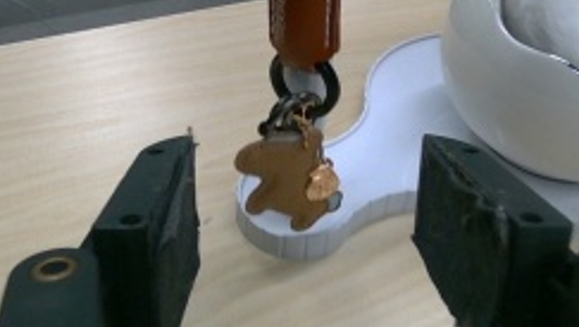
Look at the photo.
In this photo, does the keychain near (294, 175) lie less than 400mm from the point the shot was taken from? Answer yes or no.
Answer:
yes
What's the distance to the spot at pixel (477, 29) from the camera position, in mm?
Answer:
Roughly 230mm.
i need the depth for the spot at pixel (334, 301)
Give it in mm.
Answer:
The camera is 226mm from the spot at pixel (334, 301).
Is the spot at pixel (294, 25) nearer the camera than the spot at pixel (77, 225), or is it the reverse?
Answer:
the spot at pixel (294, 25)
